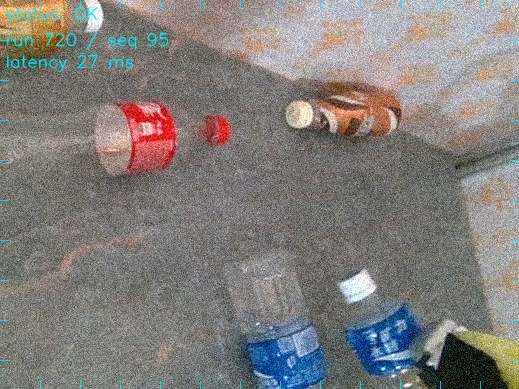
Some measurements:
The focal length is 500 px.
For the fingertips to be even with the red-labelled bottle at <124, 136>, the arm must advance 30.5cm.
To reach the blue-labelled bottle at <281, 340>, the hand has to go right.
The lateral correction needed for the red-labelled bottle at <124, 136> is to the left.
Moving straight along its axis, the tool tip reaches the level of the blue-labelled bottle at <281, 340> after 25.2cm.
